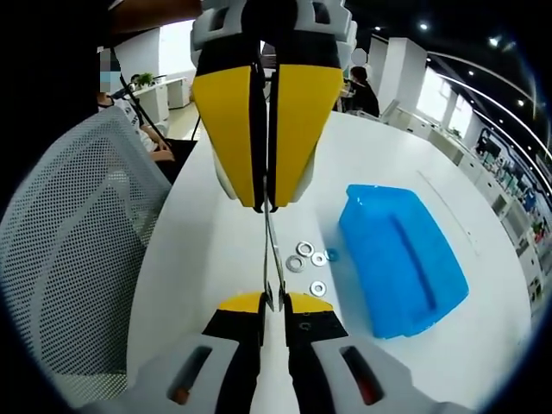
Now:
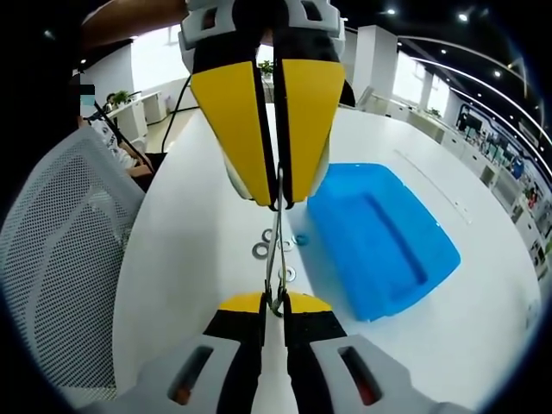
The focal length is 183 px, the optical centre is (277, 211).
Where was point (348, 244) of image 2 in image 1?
[380, 268]
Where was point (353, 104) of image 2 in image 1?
[377, 115]
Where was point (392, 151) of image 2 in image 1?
[416, 172]
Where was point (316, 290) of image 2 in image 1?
[342, 305]
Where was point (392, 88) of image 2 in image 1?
[417, 103]
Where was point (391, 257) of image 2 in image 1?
[408, 281]
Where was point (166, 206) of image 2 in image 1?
[195, 203]
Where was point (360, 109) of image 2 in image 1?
[384, 121]
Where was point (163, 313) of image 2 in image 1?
[190, 317]
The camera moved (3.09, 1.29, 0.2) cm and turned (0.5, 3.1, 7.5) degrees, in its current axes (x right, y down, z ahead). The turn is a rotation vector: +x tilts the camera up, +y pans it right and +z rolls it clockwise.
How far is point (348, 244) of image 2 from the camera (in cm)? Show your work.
In image 1: (380, 268)
Lens distortion: too large to triangulate
Depth by eye ≈ 13.6 cm
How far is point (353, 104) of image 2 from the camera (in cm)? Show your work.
In image 1: (377, 115)
Lens distortion: too large to triangulate
Depth by eye ≈ 189.6 cm
